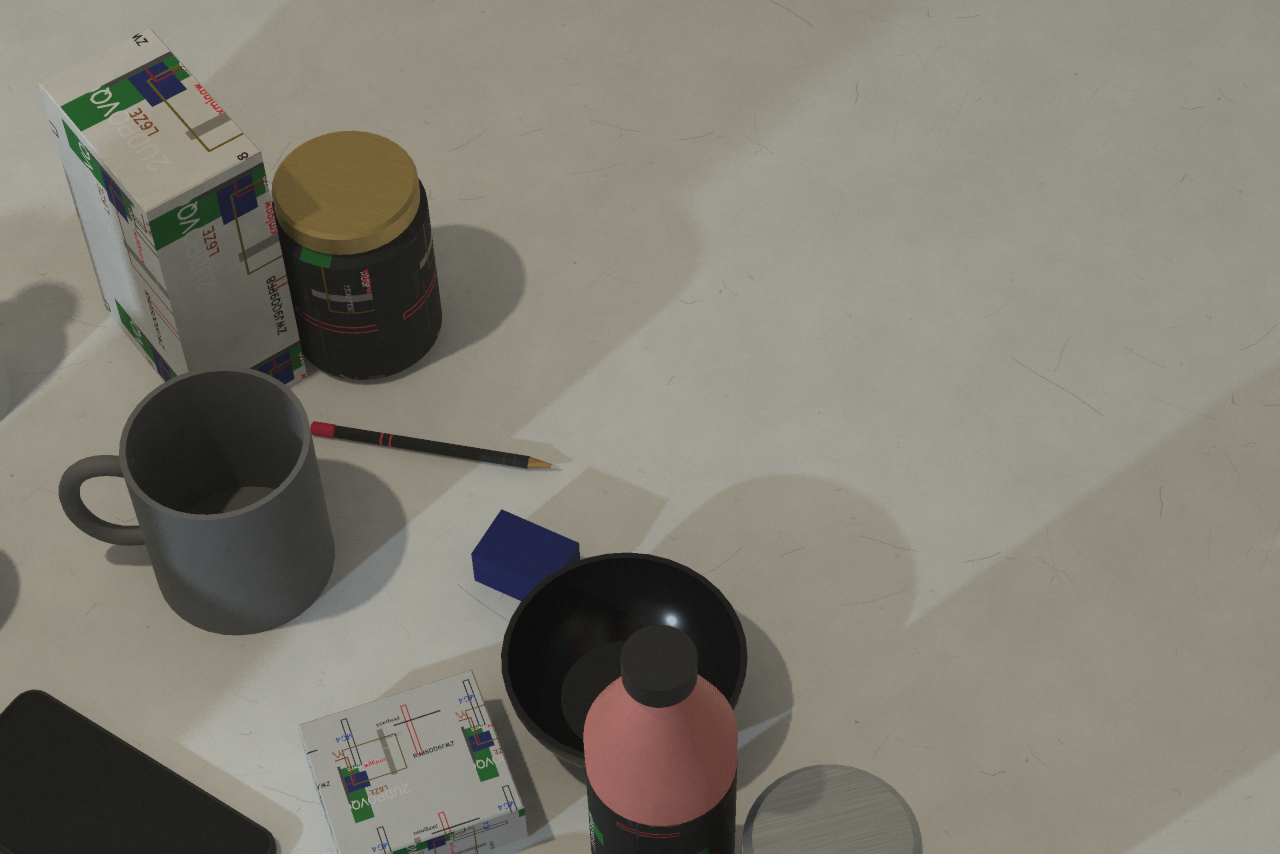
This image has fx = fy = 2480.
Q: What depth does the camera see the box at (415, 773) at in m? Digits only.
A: 1.13
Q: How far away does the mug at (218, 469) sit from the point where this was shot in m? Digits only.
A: 1.24
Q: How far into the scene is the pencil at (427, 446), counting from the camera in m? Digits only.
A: 1.26
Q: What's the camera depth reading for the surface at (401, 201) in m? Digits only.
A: 1.22
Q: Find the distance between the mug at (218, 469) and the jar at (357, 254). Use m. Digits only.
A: 0.13
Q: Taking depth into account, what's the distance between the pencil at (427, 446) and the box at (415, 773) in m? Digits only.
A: 0.20
